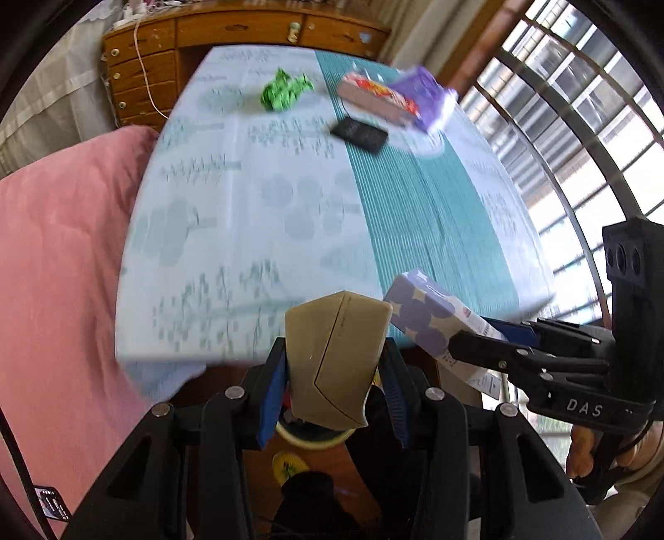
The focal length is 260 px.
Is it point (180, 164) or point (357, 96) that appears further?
point (357, 96)

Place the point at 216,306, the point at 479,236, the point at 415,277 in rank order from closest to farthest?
the point at 415,277, the point at 216,306, the point at 479,236

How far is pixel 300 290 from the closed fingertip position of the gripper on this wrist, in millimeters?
94

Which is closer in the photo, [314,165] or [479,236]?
[314,165]

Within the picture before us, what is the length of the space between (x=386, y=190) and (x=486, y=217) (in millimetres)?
186

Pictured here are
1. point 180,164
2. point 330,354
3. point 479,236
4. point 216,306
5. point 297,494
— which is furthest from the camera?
point 297,494

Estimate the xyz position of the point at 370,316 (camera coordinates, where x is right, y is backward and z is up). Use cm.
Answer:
(1.7, -10.7, -1.5)

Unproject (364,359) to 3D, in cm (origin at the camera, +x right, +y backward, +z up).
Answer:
(1.3, -9.9, -3.2)

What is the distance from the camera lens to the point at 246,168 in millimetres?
248

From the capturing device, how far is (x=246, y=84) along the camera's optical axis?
31.3 cm

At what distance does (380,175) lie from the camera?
0.30 m

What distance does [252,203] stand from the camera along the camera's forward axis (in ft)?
0.77

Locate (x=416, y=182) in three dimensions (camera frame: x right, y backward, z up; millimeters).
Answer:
(115, -315, 134)

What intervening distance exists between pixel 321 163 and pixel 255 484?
0.92 meters

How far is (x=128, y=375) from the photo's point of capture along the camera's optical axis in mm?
177

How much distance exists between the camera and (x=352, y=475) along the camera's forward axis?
72.1cm

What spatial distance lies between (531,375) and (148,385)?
32.5 centimetres

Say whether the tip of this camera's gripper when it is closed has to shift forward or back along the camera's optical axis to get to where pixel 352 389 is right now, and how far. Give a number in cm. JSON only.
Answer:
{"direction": "back", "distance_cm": 3.4}

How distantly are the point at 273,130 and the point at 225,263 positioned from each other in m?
0.19

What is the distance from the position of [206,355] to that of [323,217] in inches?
6.62

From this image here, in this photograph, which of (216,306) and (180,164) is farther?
(180,164)

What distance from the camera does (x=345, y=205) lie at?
264mm

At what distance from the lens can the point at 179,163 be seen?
0.23m

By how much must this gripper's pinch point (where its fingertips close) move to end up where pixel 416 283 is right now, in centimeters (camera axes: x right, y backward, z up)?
(5.6, -3.2, 3.3)

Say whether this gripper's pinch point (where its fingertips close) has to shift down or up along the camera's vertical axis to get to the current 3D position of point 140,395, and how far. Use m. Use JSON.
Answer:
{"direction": "down", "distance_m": 0.104}

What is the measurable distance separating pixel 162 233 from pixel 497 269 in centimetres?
40.7

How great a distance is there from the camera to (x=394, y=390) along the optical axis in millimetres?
85
